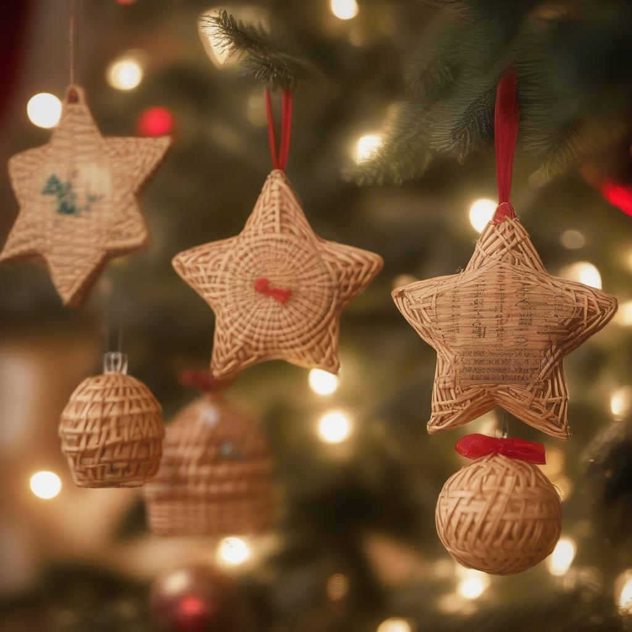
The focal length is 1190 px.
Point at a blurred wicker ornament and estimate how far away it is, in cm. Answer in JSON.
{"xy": [211, 471], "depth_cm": 63.9}
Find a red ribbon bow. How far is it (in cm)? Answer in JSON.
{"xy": [500, 448], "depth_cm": 52.1}
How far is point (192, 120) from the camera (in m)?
0.725
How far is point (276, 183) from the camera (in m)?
0.561
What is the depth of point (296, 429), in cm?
71.9
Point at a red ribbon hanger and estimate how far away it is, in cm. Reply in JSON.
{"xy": [505, 141], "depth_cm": 51.4}
